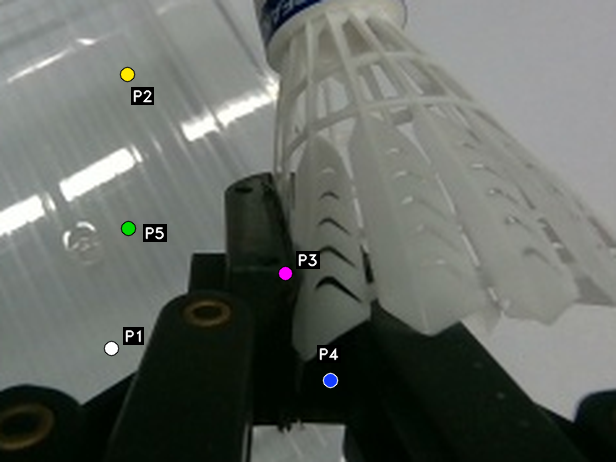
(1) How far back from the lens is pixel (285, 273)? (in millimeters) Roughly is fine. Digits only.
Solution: 84
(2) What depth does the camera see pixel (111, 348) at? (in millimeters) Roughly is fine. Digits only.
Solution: 218
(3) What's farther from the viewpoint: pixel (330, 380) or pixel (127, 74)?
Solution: pixel (127, 74)
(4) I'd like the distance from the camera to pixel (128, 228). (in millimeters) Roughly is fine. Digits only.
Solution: 229
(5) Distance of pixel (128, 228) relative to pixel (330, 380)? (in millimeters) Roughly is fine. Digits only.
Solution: 167
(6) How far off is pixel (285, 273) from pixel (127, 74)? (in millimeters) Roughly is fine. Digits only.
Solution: 192
